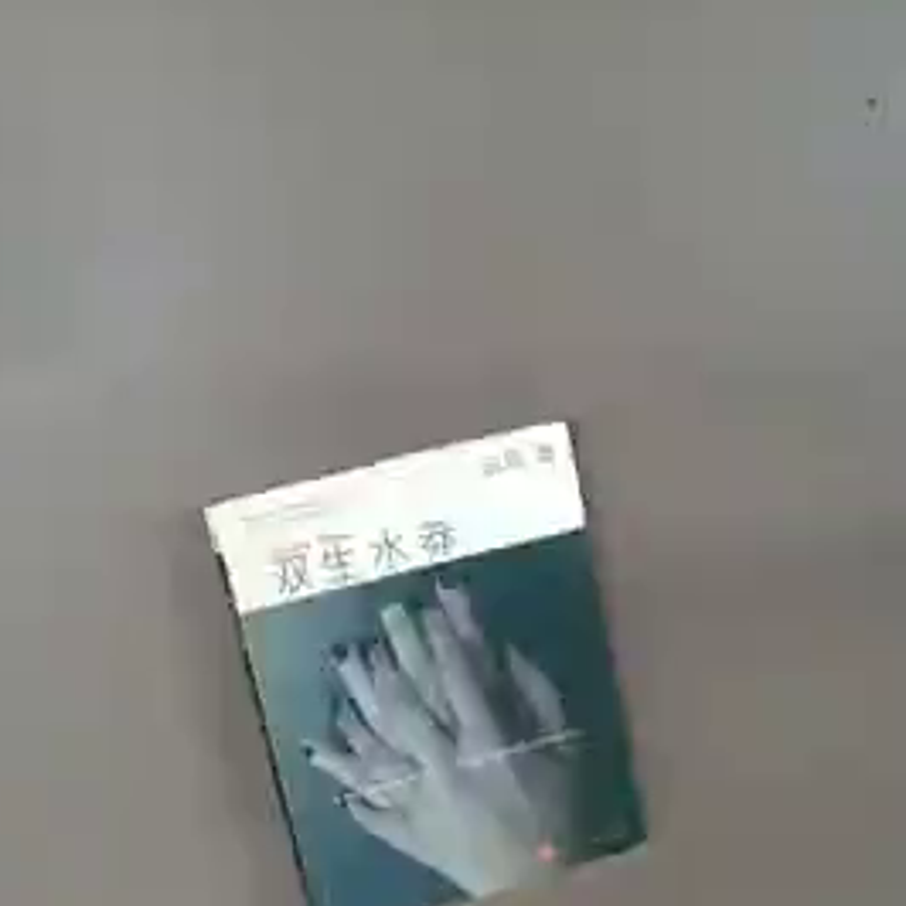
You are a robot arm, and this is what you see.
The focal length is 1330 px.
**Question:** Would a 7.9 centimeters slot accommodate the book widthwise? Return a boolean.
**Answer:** False

